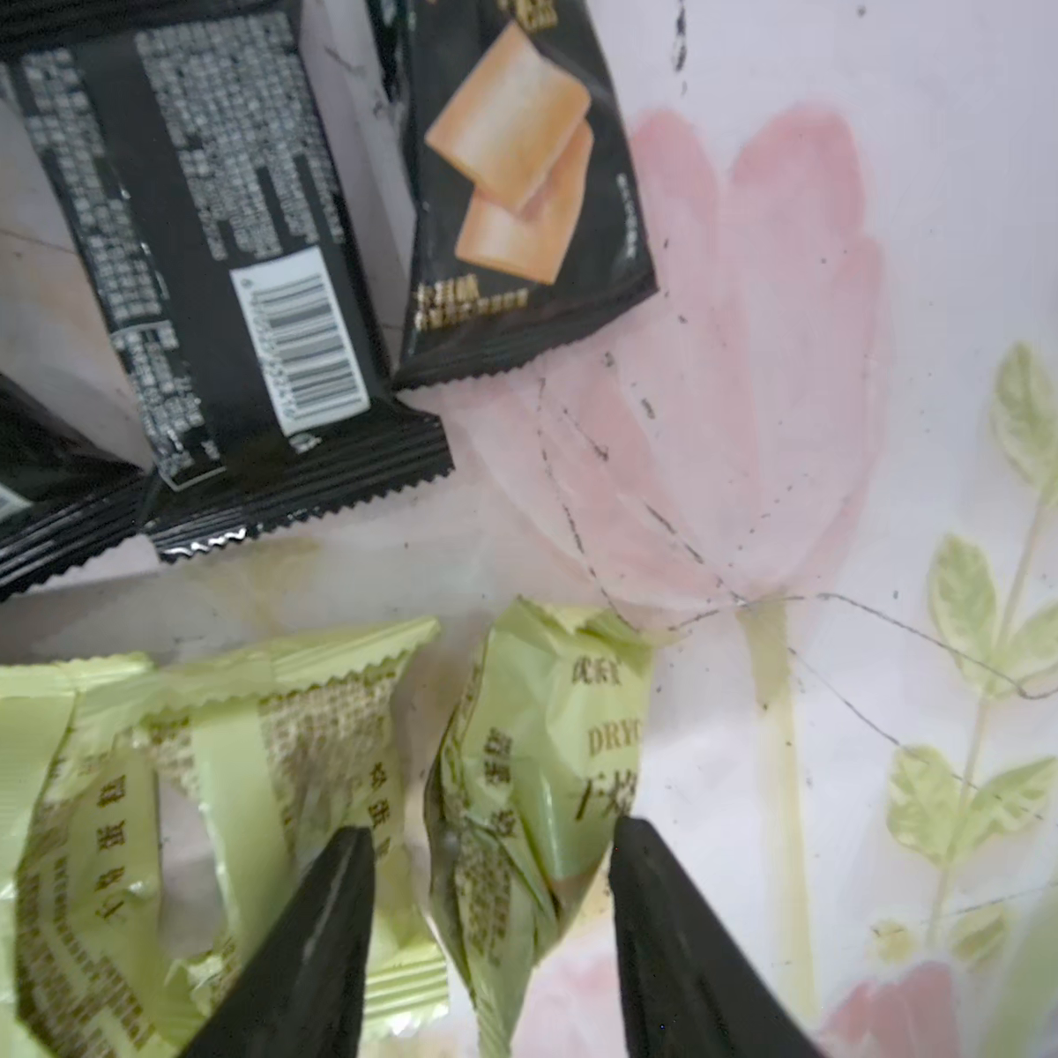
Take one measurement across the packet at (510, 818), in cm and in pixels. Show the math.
Physical size ≈ 3.4 cm
Edges: (428, 783), (602, 858)
Size in the image = √((602 - 428)² + (858 - 783)²) = 189 px
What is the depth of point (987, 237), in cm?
13.7
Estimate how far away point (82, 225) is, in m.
0.09
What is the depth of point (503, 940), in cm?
10.0
